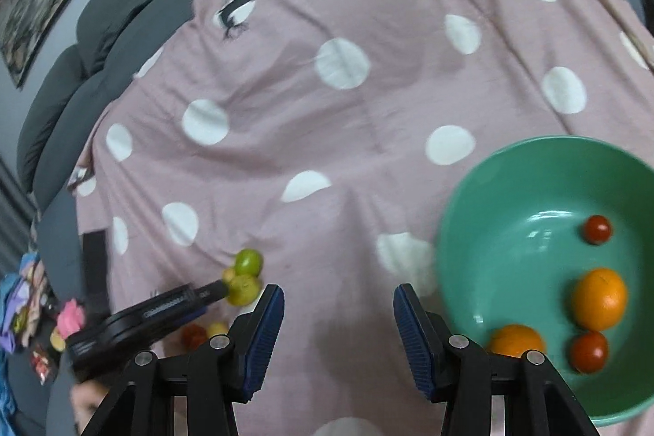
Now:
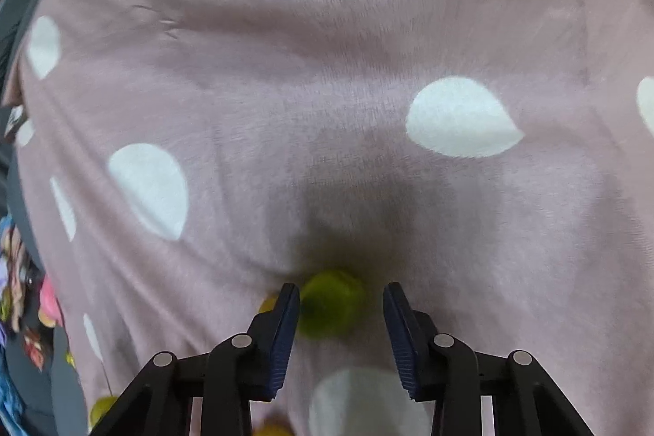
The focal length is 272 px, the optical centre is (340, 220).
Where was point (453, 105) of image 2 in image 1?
[303, 184]
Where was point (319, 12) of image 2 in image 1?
[247, 153]
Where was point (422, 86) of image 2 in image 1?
[291, 178]
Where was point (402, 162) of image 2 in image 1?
[274, 207]
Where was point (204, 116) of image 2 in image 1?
[207, 194]
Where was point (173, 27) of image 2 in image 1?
[194, 155]
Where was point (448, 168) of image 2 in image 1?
[287, 205]
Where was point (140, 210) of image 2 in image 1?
[175, 232]
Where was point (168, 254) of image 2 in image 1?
[185, 252]
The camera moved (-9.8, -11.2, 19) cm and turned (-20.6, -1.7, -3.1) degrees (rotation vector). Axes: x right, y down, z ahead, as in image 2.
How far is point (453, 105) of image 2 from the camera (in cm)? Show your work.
Same point in image 1: (303, 184)
Lens distortion: too large to triangulate
Depth ~ 13.5 cm
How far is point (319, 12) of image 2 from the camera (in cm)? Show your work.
Same point in image 1: (247, 153)
Lens distortion: too large to triangulate
Depth ~ 10.2 cm
